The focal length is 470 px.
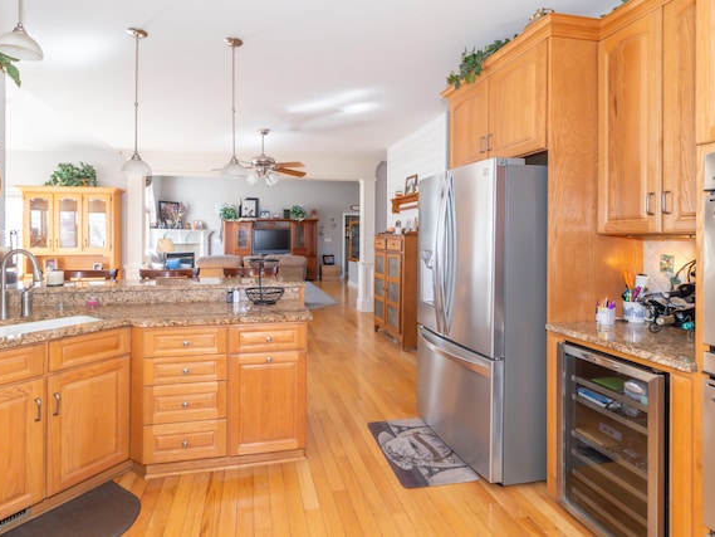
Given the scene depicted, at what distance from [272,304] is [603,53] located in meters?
2.34

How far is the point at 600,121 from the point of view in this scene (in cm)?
239

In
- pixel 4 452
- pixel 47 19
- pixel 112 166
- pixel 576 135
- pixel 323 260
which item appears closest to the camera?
pixel 4 452

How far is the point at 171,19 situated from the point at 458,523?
11.1 feet

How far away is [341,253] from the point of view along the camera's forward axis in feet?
48.1

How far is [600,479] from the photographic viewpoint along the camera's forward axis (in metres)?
2.08

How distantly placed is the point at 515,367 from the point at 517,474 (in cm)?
57

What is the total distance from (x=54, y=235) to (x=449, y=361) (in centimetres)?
717

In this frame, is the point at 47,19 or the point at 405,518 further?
the point at 47,19

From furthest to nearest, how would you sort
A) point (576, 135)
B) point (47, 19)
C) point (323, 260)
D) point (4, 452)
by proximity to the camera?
1. point (323, 260)
2. point (47, 19)
3. point (576, 135)
4. point (4, 452)

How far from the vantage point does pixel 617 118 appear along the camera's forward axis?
7.47 feet

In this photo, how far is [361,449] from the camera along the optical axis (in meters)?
2.92

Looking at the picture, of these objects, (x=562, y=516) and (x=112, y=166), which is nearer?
(x=562, y=516)

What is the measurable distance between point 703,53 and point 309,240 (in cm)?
1282

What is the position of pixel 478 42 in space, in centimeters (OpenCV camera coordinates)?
(86, -161, 333)

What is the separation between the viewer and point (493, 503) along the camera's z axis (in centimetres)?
233

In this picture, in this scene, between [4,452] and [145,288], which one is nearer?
[4,452]

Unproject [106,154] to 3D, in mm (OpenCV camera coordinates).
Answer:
(-4149, -1889, 7806)

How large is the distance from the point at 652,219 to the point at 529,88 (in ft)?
3.10

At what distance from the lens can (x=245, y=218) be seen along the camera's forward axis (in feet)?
44.2

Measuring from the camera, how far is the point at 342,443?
3000 mm

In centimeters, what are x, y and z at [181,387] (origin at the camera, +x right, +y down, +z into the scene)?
(-96, 65, 256)

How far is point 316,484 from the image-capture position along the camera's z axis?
8.21 feet
